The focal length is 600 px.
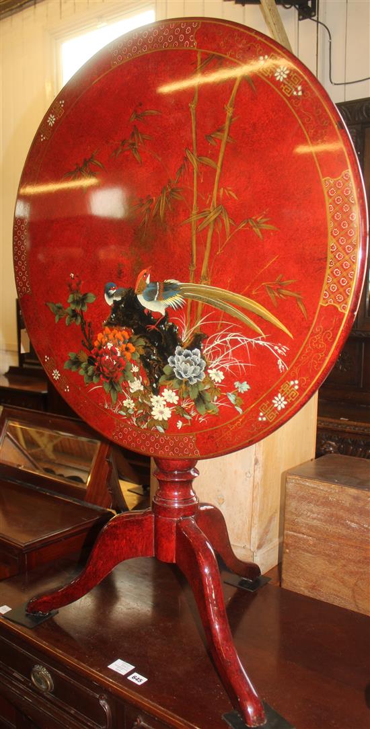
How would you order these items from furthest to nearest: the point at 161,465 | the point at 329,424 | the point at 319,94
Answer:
the point at 329,424 > the point at 161,465 > the point at 319,94

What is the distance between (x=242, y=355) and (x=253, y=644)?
1.85 ft

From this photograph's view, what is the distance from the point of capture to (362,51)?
2684 mm

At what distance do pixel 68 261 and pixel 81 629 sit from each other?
0.70 meters

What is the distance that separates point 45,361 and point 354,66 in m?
2.32

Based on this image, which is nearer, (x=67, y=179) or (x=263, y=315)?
(x=263, y=315)

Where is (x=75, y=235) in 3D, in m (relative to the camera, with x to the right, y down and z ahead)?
(-0.20, -0.23, 1.07)

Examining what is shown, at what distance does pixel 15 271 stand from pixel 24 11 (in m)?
4.01

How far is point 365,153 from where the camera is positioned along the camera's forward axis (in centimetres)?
244

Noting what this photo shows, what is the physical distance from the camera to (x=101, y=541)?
43.8 inches

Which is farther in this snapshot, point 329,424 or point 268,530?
point 329,424

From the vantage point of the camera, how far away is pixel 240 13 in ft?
10.1

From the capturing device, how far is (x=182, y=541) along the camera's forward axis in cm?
102

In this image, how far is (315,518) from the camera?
1271 mm

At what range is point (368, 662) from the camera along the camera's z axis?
1.04 metres

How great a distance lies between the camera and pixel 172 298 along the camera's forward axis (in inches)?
38.0

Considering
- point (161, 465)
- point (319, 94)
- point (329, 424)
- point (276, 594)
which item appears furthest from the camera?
point (329, 424)

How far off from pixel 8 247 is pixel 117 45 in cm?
373

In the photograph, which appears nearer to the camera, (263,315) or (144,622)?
(263,315)

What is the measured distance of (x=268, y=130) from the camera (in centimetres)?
86

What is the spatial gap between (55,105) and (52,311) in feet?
1.23

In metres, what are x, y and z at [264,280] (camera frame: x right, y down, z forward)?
(0.12, -0.12, 0.87)

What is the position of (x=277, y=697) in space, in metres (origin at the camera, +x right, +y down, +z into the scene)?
(0.15, 0.53, 0.94)
